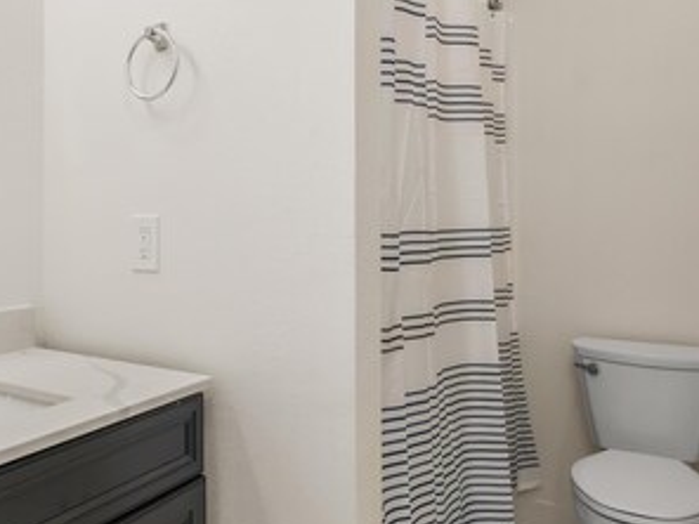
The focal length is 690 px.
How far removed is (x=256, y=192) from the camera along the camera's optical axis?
1.34 m

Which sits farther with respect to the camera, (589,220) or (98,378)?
(589,220)

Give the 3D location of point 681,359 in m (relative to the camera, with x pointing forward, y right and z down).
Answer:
(2.43, 1.00, 0.30)

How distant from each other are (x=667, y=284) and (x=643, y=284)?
68mm

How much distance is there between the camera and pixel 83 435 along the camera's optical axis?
3.41 feet

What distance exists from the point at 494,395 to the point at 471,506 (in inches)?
12.7

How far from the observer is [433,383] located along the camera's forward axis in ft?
6.23

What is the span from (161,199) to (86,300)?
0.32m

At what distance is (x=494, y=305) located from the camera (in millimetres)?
2227

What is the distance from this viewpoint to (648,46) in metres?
2.57

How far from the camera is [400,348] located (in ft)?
5.42

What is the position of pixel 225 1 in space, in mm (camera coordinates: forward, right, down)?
(1337, -248, -519)

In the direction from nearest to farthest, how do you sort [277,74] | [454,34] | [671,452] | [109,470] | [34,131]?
[109,470]
[277,74]
[34,131]
[454,34]
[671,452]

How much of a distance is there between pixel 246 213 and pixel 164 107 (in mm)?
309

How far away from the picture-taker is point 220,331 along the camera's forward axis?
1380 millimetres

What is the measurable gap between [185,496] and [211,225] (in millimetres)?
523

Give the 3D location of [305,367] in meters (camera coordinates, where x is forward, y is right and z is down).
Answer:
(1.31, -0.09, 0.19)

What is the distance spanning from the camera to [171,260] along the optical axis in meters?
1.42

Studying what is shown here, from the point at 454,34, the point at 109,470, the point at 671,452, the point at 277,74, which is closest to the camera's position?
the point at 109,470

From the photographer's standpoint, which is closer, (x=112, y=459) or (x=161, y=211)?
(x=112, y=459)

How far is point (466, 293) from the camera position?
212 cm

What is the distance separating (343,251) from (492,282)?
99 cm

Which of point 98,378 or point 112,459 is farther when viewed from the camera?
point 98,378
